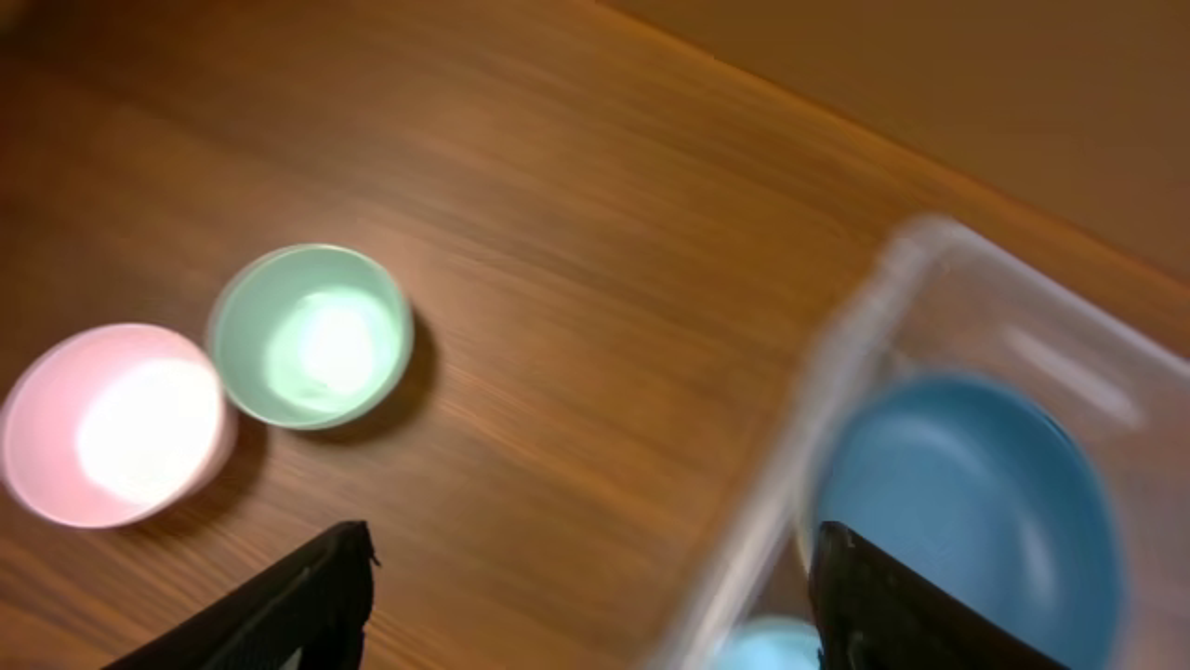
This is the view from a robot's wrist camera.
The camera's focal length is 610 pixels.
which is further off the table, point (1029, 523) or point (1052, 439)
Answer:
point (1052, 439)
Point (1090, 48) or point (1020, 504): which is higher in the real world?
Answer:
point (1090, 48)
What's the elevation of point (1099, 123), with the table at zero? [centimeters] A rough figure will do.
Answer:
10
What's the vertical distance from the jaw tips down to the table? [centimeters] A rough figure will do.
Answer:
32
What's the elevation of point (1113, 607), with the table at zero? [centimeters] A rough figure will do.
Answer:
6
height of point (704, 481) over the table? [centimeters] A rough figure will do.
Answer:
0
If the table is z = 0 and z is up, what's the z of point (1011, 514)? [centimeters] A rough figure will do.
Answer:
3
